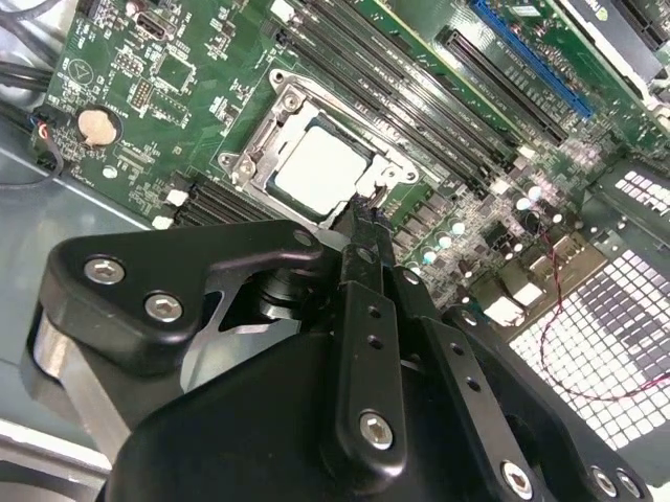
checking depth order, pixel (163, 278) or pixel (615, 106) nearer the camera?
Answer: pixel (163, 278)
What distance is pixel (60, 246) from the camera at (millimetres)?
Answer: roughly 70 millimeters
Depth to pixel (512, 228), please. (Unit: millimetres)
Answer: roughly 269 millimeters
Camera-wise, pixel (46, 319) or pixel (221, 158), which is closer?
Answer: pixel (46, 319)
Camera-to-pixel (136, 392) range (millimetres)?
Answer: roughly 66 millimeters
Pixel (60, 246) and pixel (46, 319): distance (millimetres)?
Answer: roughly 12 millimeters
